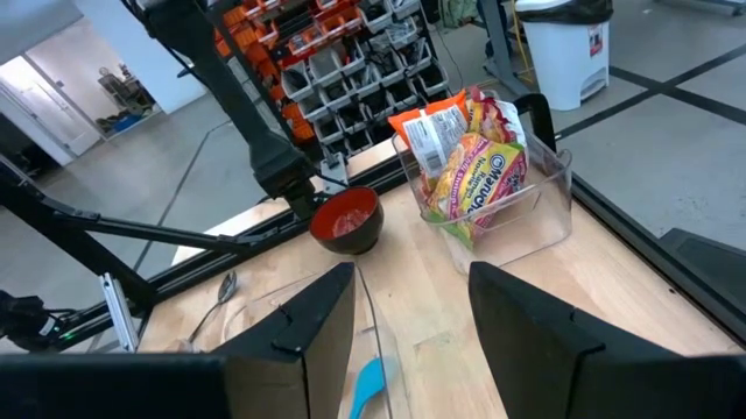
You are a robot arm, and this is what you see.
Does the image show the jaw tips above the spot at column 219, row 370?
Yes.
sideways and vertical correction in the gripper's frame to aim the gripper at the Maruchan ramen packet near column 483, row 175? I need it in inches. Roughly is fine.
Move the gripper 5in right and 3in down.
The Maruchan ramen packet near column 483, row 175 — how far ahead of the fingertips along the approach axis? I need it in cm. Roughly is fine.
Estimated 36cm.
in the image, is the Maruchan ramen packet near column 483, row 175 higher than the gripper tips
Yes.
